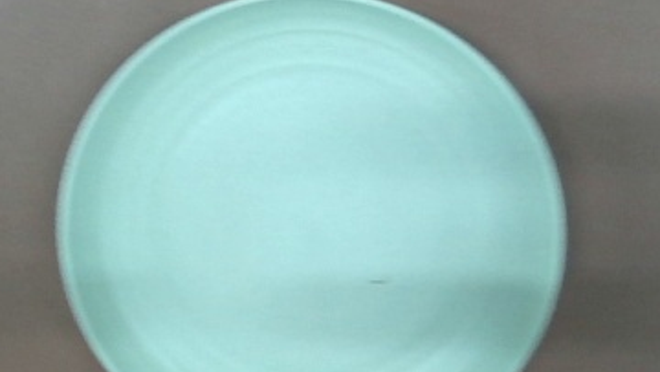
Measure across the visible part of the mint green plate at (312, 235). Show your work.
Real size ≈ 22.7 cm
Opposite edges: (57, 229), (563, 229)
Apparent size = 563 − 57 = 506 px
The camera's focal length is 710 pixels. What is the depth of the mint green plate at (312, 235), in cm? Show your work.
Depth = focal length × real size ÷ apparent size = 710 × 22.7 ÷ 506 = 31.9 cm
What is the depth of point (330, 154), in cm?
33.0
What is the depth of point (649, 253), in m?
0.340
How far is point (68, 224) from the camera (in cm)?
32.4
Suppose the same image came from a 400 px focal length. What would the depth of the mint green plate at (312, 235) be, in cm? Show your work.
Depth = focal length × real size ÷ apparent size = 400 × 22.7 ÷ 506 = 17.9 cm
